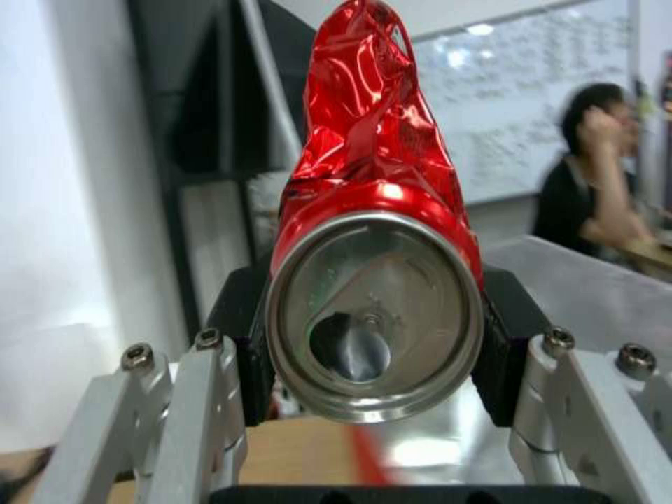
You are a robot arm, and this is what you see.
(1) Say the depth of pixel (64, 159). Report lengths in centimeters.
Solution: About 67.5cm.
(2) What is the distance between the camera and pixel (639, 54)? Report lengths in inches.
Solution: The depth is 82.5in.
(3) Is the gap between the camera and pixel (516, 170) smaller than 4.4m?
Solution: Yes.
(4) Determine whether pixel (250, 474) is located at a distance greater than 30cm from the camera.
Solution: Yes.
